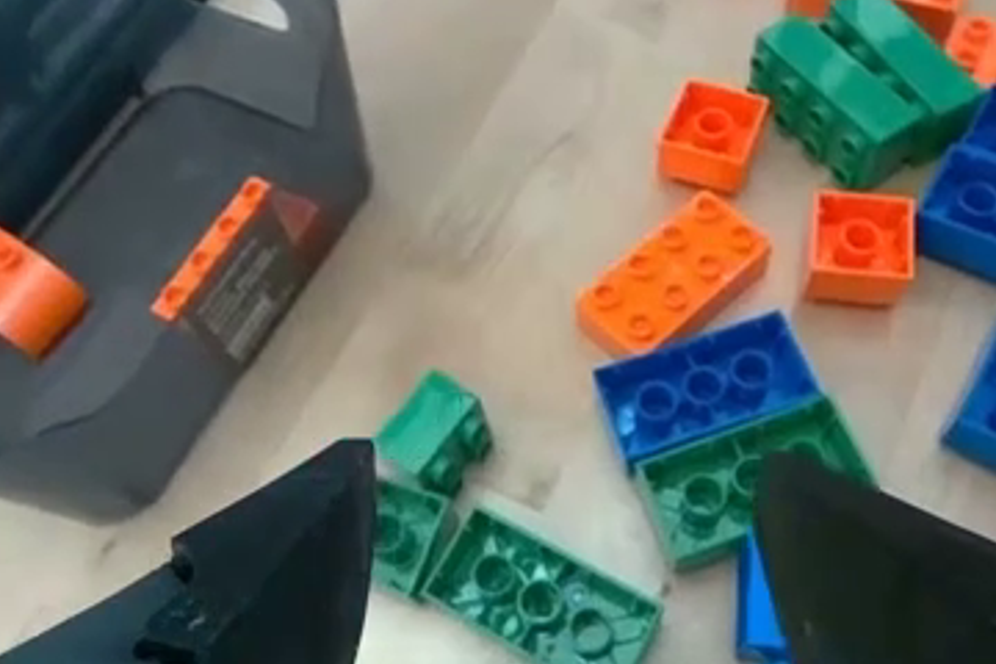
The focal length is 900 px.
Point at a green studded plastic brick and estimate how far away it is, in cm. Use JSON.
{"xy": [510, 582], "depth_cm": 27.2}
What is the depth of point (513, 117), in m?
0.374
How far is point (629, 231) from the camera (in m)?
0.342
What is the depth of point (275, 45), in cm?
34.4
